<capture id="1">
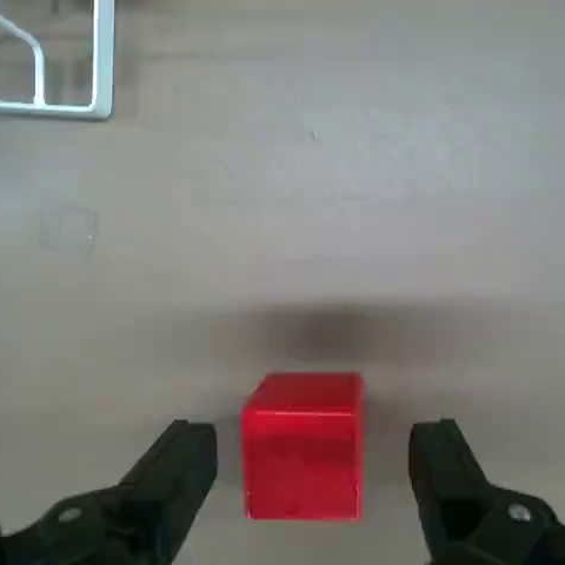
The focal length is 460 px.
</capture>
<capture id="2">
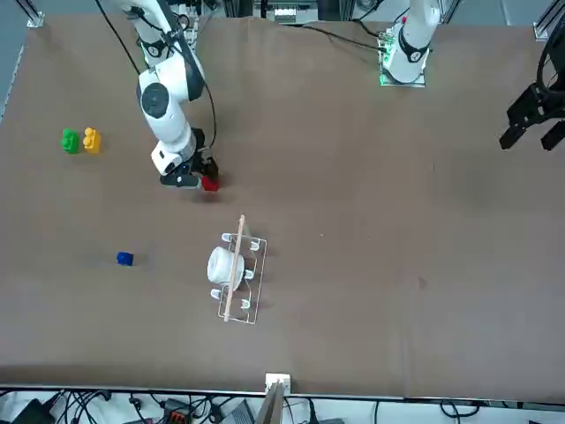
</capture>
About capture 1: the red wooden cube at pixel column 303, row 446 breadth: 4.8 cm
